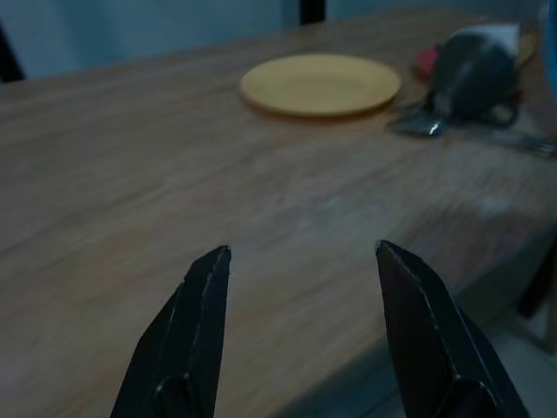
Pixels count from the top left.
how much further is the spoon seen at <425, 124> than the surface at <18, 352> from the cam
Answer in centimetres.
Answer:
19.1 cm
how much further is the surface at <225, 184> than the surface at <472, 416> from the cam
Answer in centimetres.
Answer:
27.8 cm
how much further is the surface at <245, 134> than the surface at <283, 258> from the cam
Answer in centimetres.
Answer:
15.2 cm
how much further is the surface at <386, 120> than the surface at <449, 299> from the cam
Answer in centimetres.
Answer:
35.4 cm
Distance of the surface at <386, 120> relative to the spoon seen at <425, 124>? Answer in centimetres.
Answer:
4.5 cm
